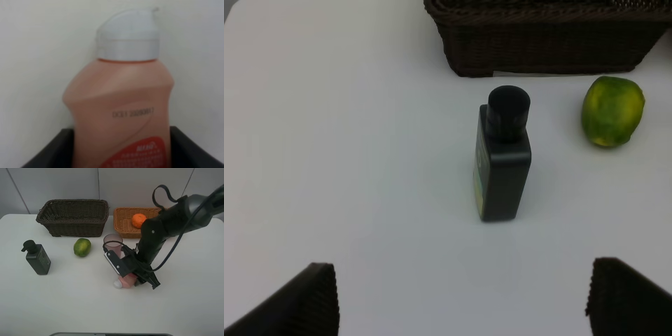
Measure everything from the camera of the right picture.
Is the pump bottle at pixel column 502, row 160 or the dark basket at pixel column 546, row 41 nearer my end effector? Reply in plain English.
Considering the pump bottle at pixel column 502, row 160 and the dark basket at pixel column 546, row 41, the one nearest the gripper tips turns out to be the pump bottle.
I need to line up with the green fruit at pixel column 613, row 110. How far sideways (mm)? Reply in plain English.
Lining my fingers up with the green fruit at pixel column 613, row 110 takes a sideways move of 162 millimeters to the right.
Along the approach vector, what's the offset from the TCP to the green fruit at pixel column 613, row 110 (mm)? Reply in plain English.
The approach depth from the fingertips to the green fruit at pixel column 613, row 110 is about 320 millimeters.
